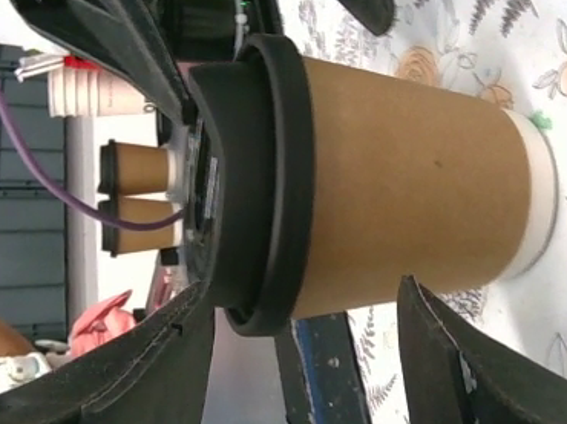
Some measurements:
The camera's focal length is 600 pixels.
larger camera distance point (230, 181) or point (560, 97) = point (560, 97)
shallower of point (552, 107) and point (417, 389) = point (417, 389)
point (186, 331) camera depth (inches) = 4.5
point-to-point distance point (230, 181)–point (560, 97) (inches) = 4.2
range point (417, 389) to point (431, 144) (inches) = 3.1
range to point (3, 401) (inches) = 3.1
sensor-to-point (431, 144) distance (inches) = 6.8
